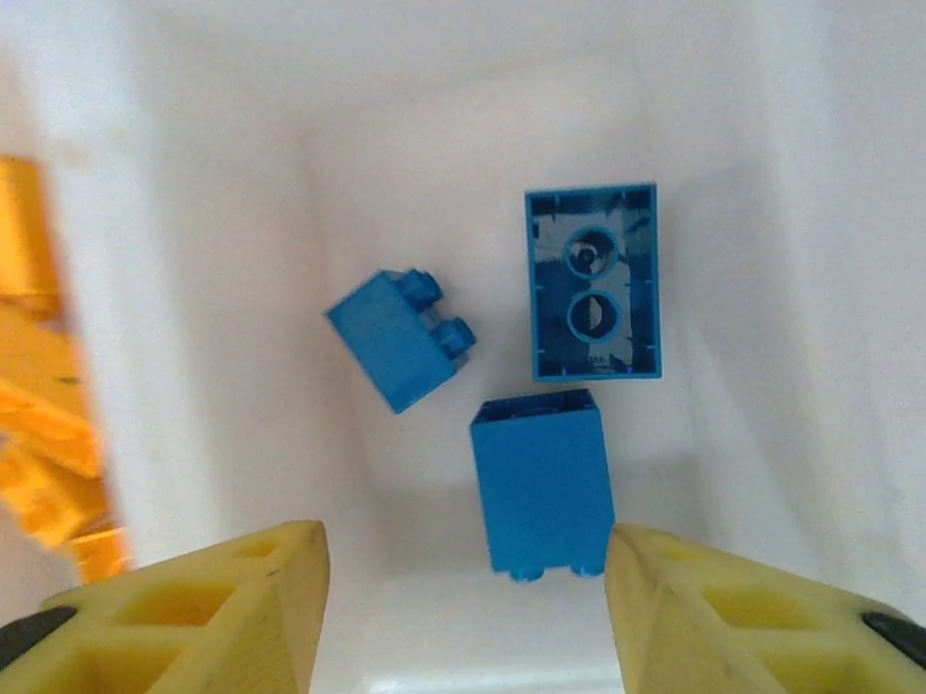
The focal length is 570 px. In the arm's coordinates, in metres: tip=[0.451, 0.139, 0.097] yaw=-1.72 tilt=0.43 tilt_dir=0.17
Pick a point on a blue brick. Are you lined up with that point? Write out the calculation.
Blue brick: pixel (538, 444)
Going straight down, the gripper lands at: (493, 476)
Error right in the picture ≈ 0.010 m
Error up in the picture ≈ 0.009 m
Picture right, in the arm's axes = (cos(yaw), sin(yaw)) = (cos(-1.72), sin(-1.72)) = (-0.149, -0.989)
Picture up, in the arm's axes = (-sin(yaw), cos(yaw)) = (0.989, -0.149)
Move = error right × picture right + error up × picture up = 0.010 × (-0.149, -0.989) + 0.009 × (0.989, -0.149) = (0.007, -0.011) m
Target = tip + move = (0.451, 0.139) + (0.007, -0.011) = (0.458, 0.128) m
Distance to move = √(0.007² + (-0.011)²) = 0.013 m
Lined up (within 0.02 m)? 0.013 < 0.02, so yes
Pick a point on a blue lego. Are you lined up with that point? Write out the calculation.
Blue lego: pixel (407, 347)
Going straight down, the gripper lands at: (493, 476)
Error right in the picture ≈ -0.021 m
Error up in the picture ≈ 0.031 m
Picture right, in the arm's axes = (cos(yaw), sin(yaw)) = (cos(-1.72), sin(-1.72)) = (-0.149, -0.989)
Picture up, in the arm's axes = (-sin(yaw), cos(yaw)) = (0.989, -0.149)
Move = error right × picture right + error up × picture up = -0.021 × (-0.149, -0.989) + 0.031 × (0.989, -0.149) = (0.034, 0.016) m
Target = tip + move = (0.451, 0.139) + (0.034, 0.016) = (0.485, 0.155) m
Distance to move = √(0.034² + 0.016²) = 0.038 m
Lined up (within 0.02 m)? 0.038 ≥ 0.02, so no
